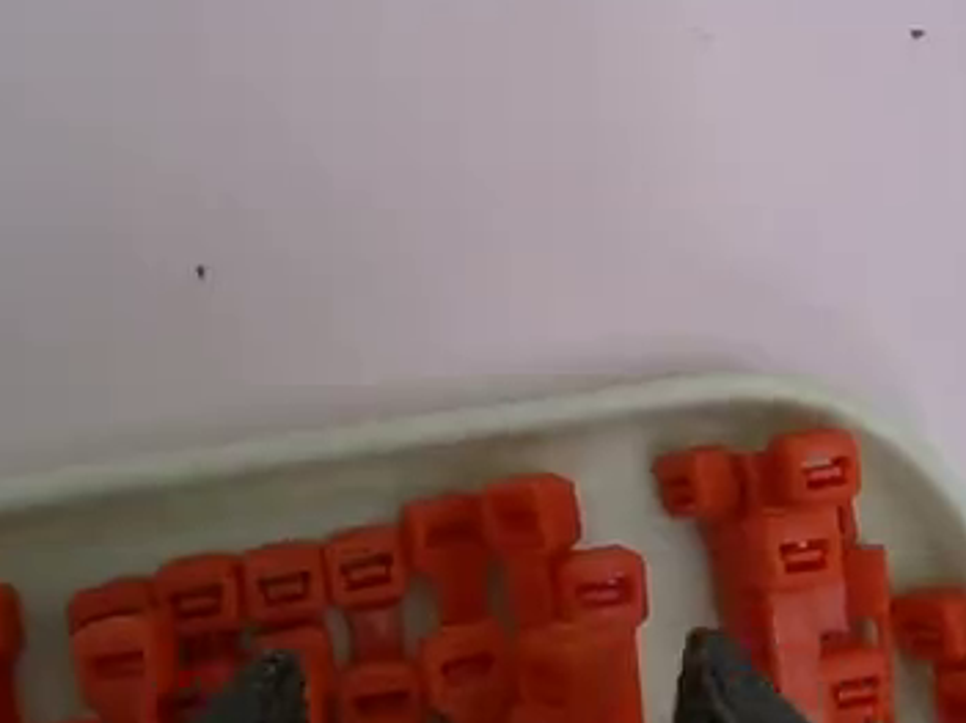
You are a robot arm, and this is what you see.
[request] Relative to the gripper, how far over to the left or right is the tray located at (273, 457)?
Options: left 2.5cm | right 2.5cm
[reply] left 2.5cm
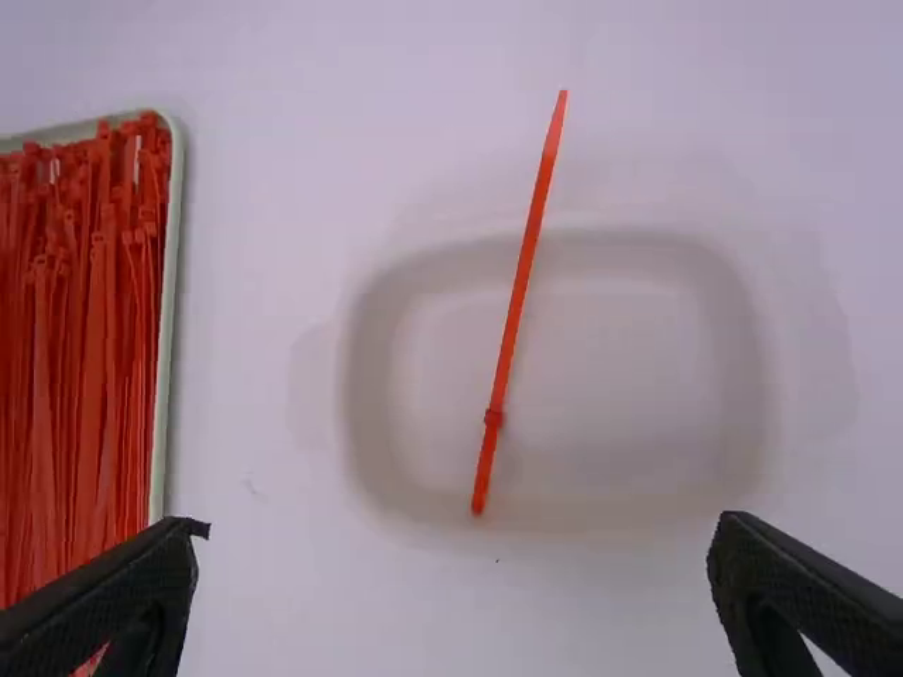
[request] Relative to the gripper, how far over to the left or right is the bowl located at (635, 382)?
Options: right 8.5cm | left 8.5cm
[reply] right 8.5cm
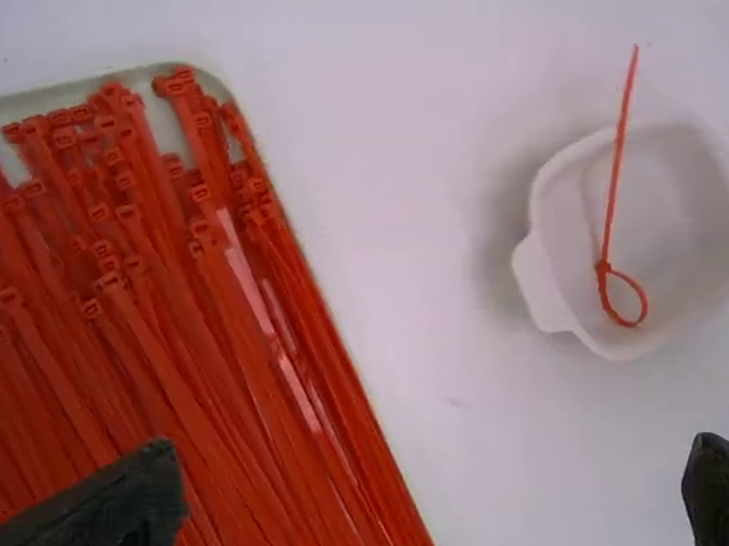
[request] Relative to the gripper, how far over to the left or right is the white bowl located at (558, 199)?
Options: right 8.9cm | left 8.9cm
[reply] right 8.9cm
